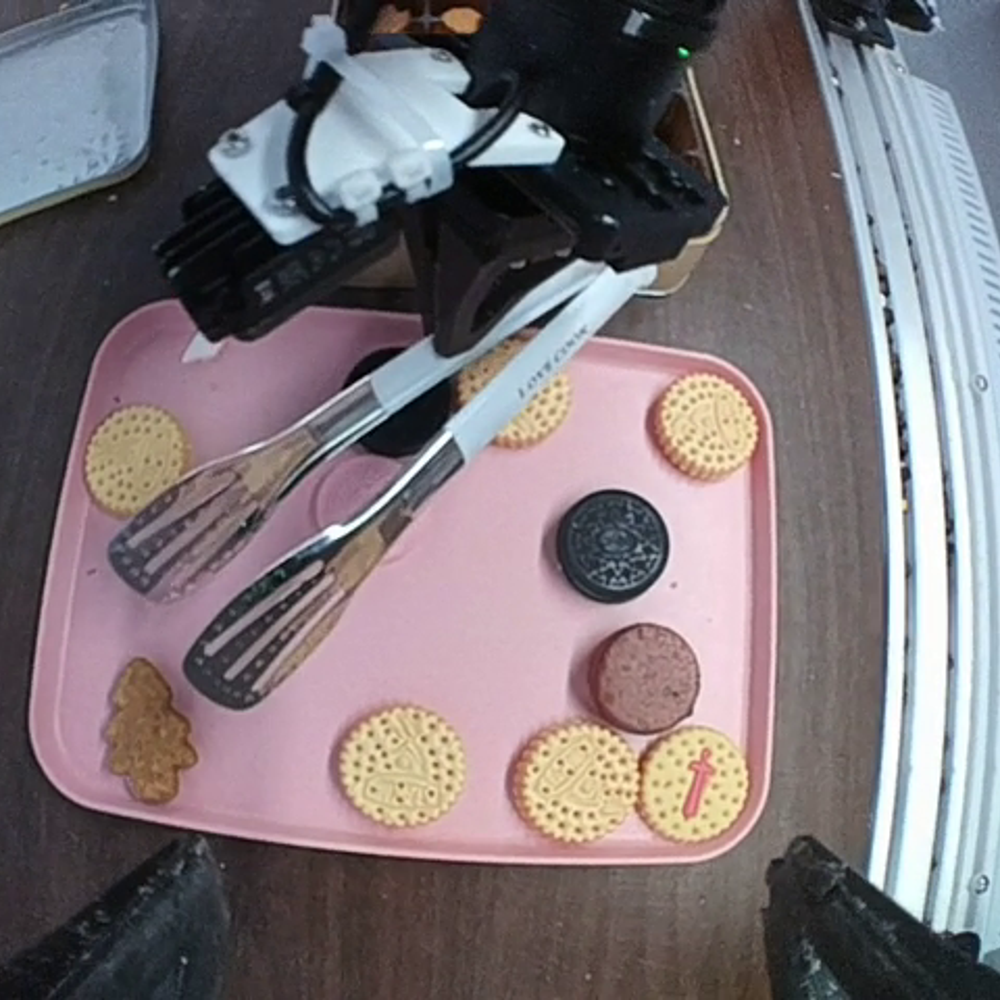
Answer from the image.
Wider than 0.07 m? I mean the round cookie located at (403, 759). Answer in JSON.
Answer: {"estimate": false}
what is distance of the pink tray located at (467, 630) to the camera
Measure in m. A rough figure will do. Answer in JSON.
Answer: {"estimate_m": 0.28}
The round cookie located at (403, 759) from the pink tray located at (467, 630), distance? Measure in m. A rough figure will do. Answer in JSON.
Answer: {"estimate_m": 0.06}
